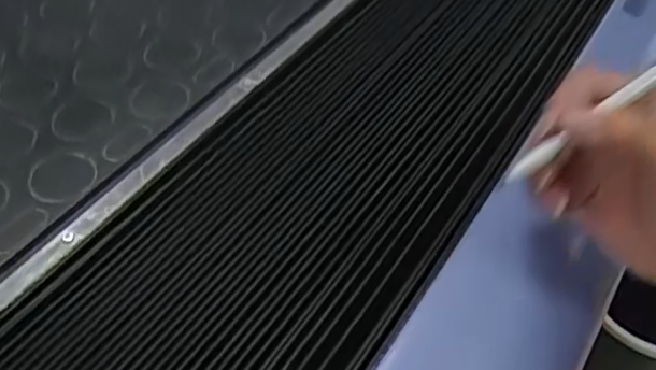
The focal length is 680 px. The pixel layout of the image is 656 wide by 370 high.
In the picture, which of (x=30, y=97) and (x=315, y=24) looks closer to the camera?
(x=30, y=97)

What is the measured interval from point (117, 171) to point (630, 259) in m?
0.307

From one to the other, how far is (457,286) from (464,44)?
1.146 ft

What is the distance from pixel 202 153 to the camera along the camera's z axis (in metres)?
0.455

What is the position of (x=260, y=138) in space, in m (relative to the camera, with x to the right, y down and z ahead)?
(-0.055, -0.038, 0.553)

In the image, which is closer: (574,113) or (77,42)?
(574,113)

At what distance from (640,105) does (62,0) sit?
0.421 m

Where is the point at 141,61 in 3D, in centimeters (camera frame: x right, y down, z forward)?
(-13.6, -8.9, 49.5)

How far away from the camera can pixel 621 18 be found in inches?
22.63

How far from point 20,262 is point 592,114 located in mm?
310

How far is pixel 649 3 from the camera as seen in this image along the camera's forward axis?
613 millimetres

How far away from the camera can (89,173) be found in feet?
1.373

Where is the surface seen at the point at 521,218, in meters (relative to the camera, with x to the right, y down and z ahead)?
(0.110, 0.020, 0.390)

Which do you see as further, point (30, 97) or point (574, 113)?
point (30, 97)

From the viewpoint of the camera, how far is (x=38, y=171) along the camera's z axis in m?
0.413

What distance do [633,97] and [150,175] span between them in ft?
0.899

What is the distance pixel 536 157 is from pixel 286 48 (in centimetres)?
24.6

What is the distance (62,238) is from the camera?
379 mm

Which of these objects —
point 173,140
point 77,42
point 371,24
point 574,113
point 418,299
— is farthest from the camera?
point 371,24

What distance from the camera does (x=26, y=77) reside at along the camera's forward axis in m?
0.484

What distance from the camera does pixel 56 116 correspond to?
1.492 feet

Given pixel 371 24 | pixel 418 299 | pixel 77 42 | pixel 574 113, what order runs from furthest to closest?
pixel 371 24, pixel 77 42, pixel 418 299, pixel 574 113

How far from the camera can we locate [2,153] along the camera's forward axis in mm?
425
